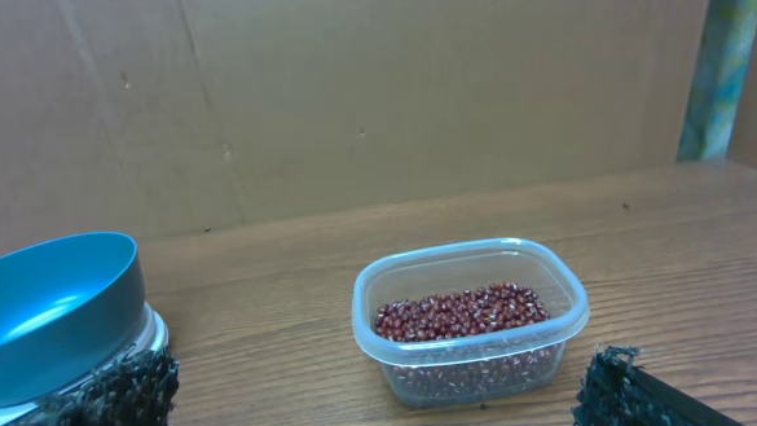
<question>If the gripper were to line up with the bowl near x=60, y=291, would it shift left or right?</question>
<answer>Left</answer>
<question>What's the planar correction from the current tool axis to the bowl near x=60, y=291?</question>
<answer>Left: 12.3 inches; down: 6.2 inches</answer>
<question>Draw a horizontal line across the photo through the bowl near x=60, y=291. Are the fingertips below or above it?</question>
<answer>Below</answer>
